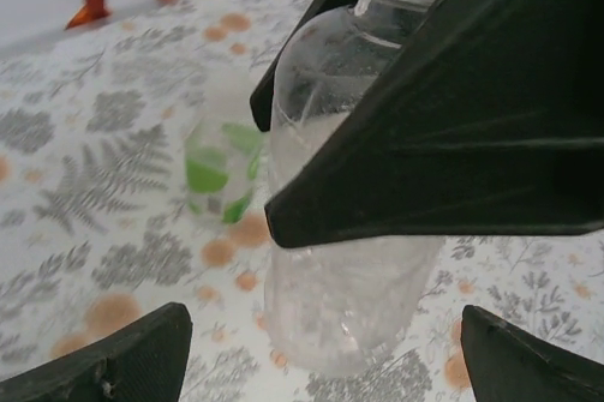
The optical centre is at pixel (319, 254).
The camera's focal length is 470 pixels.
Input: Determine the vector, in cm, from the camera's origin to the bottle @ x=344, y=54, with components along x right, y down, z forward.
Output: 0.6, -4.8, 11.3
